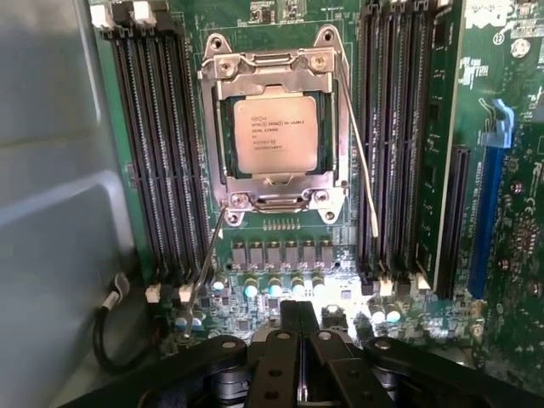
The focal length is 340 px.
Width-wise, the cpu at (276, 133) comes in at 0.043 m.
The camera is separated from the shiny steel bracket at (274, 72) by 0.166 m.
